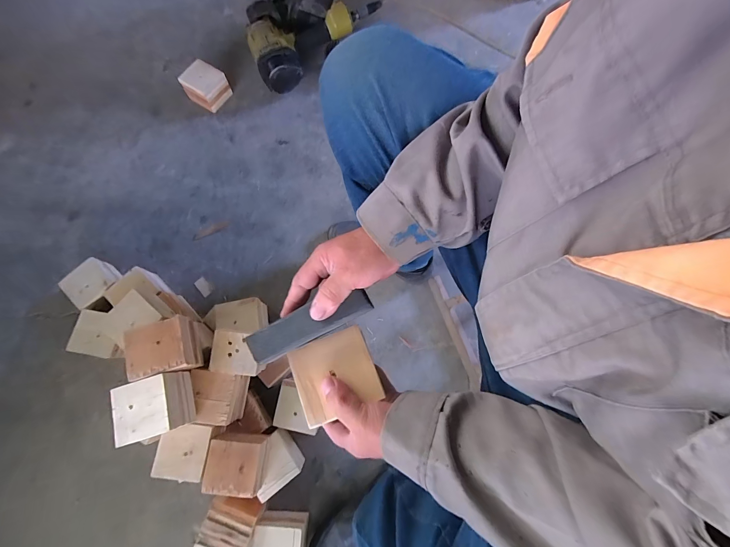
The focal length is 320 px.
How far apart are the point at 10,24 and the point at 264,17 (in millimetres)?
824

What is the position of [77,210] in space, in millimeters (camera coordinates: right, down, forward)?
(-758, -166, 848)

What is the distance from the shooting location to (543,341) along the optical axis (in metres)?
0.23

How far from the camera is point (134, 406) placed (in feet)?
1.72

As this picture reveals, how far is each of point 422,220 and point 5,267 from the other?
42.46 inches

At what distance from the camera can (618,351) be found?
196 millimetres

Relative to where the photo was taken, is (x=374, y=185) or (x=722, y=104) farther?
(x=374, y=185)

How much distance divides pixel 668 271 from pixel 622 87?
0.10m

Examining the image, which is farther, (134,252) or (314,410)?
(134,252)

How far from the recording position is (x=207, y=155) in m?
0.88

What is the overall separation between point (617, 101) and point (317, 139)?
2.695ft

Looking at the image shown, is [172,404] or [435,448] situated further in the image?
[172,404]

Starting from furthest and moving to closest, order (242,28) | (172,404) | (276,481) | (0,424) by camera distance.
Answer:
(242,28), (0,424), (276,481), (172,404)

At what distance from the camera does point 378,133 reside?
0.39 metres

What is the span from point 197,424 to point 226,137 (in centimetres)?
73.2

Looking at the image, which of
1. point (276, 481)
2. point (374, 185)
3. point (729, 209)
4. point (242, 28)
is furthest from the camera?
point (242, 28)

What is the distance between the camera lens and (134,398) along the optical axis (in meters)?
0.53

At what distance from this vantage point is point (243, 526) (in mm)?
612

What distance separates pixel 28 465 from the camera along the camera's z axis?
2.300 feet

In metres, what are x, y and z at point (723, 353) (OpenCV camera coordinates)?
(0.155, 0.035, 0.138)

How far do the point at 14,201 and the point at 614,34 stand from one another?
49.85 inches

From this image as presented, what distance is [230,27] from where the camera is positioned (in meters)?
0.98

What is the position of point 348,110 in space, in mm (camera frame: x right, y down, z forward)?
(-20, -202, 397)
